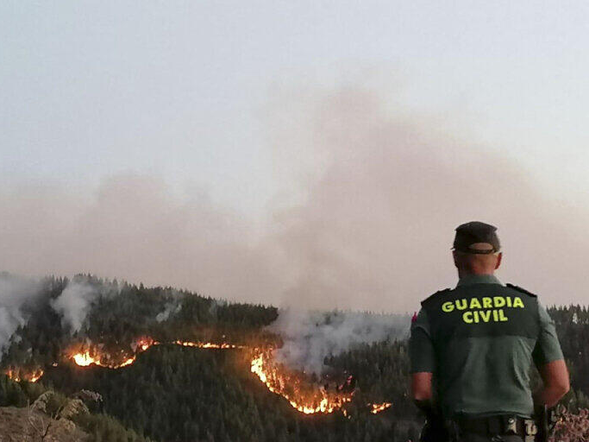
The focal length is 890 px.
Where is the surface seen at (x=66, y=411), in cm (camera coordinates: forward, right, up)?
(1573, -397, -332)

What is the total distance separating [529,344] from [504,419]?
554mm

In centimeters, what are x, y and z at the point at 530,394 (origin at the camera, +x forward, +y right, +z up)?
(637, 170, -125)

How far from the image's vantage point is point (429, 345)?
6369 millimetres

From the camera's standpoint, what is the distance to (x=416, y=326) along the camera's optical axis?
6.41 m

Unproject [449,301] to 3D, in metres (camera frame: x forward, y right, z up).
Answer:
(6.37, 1.11, -0.58)

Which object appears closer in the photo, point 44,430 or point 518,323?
point 518,323

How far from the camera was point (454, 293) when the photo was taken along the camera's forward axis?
6.39m

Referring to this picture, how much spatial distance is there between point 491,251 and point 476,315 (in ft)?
1.56

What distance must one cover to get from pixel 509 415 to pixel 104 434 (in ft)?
173

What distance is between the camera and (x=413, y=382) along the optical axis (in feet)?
20.5

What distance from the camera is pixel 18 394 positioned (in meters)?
56.9

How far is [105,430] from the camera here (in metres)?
57.0

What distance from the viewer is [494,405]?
624 centimetres

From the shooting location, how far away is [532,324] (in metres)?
6.30

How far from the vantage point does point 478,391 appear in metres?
6.26

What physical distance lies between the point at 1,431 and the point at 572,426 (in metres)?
18.4

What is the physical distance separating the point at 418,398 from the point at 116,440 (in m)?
50.5

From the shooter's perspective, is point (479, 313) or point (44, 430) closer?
point (479, 313)

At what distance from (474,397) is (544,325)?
728mm
